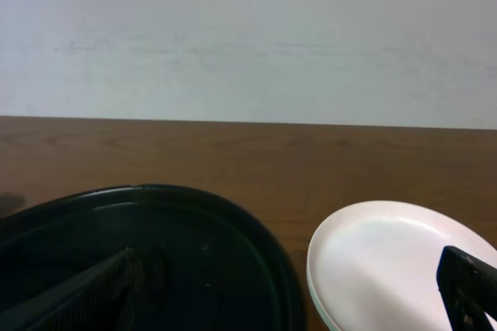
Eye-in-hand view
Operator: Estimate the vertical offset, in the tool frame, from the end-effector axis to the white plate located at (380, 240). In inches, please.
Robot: 5.5 in down
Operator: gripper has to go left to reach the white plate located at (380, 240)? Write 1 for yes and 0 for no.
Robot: 0
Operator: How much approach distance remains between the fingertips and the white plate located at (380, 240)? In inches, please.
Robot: approximately 7.6 in
